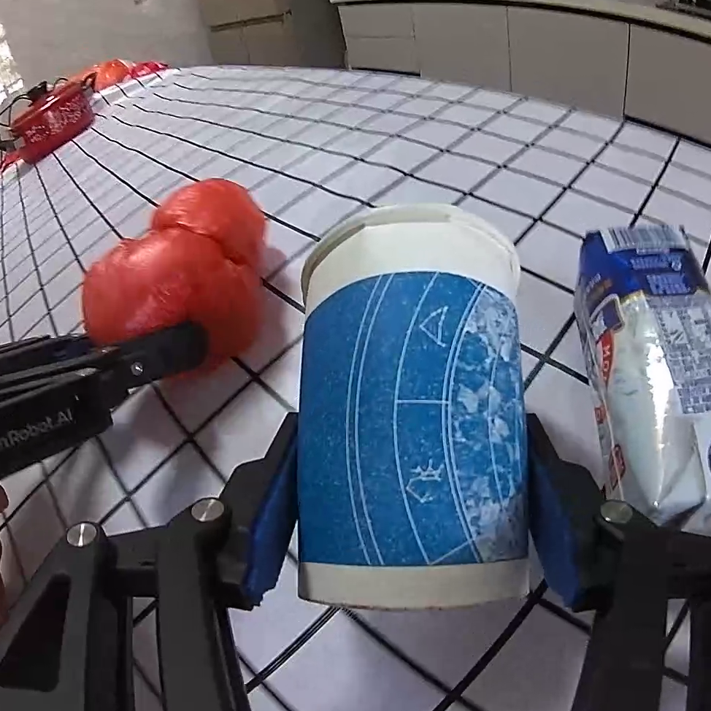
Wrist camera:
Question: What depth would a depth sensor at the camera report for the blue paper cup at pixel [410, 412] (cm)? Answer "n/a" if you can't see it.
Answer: I'd estimate 8.5 cm.

